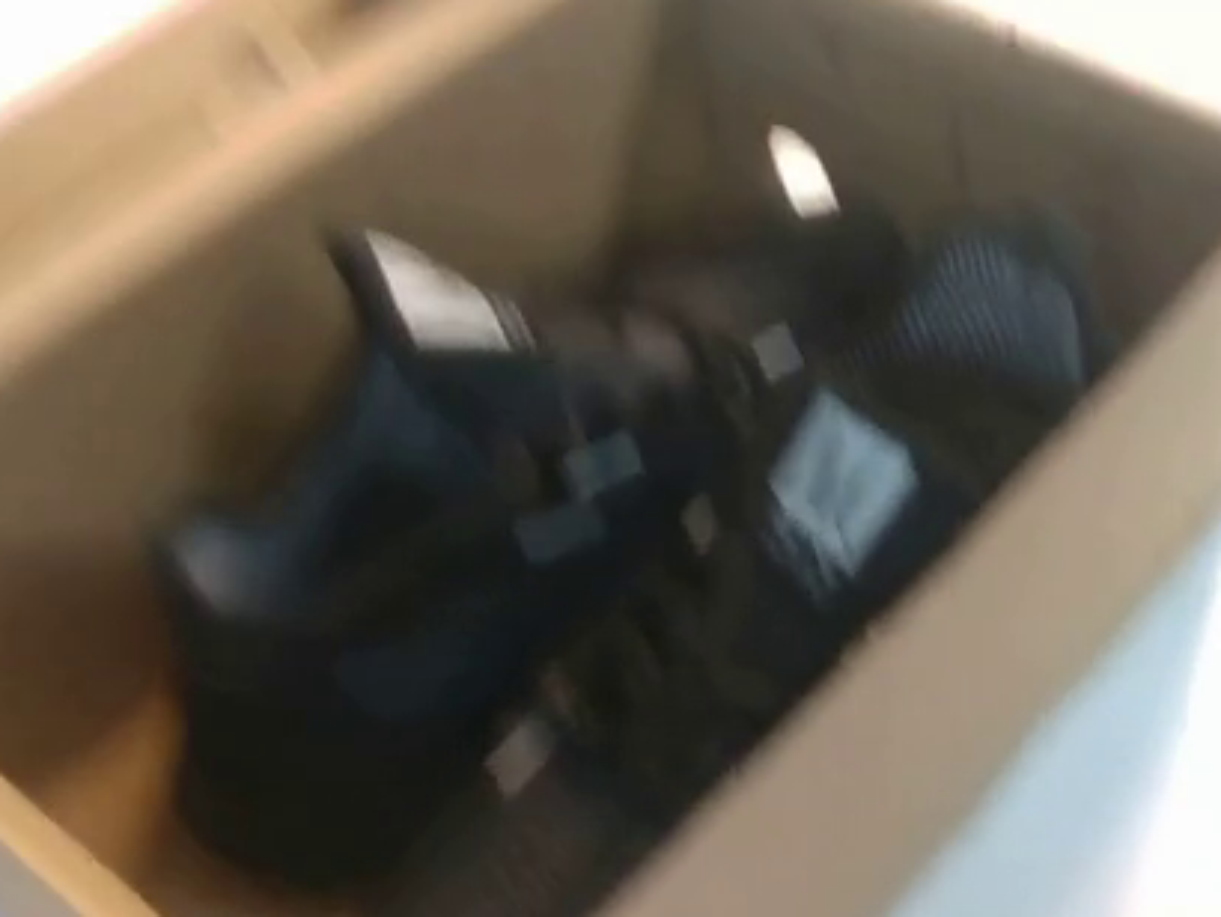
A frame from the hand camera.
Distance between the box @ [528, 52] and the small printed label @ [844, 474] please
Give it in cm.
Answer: Approx. 18.4 cm
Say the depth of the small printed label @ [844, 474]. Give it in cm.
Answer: Approx. 39.5 cm
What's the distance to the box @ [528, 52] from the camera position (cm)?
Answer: Approx. 50.4 cm
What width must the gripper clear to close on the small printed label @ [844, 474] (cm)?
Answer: Approx. 3.0 cm
